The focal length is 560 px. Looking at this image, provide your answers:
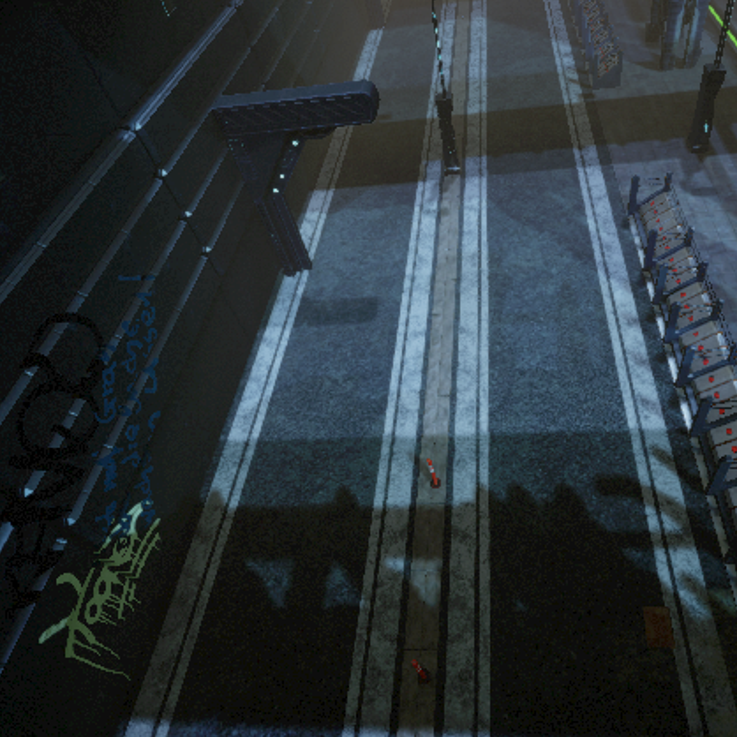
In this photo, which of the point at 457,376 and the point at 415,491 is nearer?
the point at 415,491

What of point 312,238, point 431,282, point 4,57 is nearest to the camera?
point 4,57

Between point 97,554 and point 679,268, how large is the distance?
1285 cm

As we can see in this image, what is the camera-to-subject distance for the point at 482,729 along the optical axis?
851cm

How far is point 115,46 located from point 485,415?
9620 mm

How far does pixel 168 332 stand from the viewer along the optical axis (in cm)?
1105

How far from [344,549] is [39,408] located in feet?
18.0

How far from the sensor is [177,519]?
37.9 ft

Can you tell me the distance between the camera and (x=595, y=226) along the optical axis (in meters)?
14.7

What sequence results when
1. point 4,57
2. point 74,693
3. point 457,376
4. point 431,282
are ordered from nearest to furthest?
1. point 4,57
2. point 74,693
3. point 457,376
4. point 431,282

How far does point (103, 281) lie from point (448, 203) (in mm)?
10504

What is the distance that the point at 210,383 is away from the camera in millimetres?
12780

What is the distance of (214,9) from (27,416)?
10.4 m

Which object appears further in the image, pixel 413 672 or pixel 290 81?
pixel 290 81

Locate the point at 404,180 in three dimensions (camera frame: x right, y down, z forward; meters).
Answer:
(1.24, -6.15, 18.06)

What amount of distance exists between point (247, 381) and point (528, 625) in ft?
27.1

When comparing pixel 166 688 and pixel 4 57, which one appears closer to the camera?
pixel 4 57

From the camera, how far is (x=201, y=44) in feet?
40.8

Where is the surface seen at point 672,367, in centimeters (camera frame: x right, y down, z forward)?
(653, -2, 1135)

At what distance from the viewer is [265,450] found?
1264 cm

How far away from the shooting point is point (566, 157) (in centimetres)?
1698

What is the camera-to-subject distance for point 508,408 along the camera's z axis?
11785 millimetres

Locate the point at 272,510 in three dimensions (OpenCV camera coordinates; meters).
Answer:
(-1.81, 2.76, 11.68)
